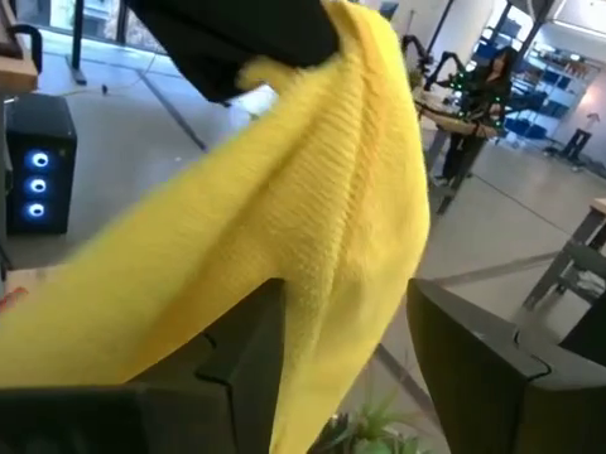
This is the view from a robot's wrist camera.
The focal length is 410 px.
Question: The spot at pixel (298, 413) vs the spot at pixel (258, 208): is the first one nearer the camera?
Answer: No

Question: does the spot at pixel (19, 222) sit further than 30 in away from the lens
Answer: Yes

Question: Is the spot at pixel (500, 198) further back in the scene than the spot at pixel (386, 201)?
Answer: Yes

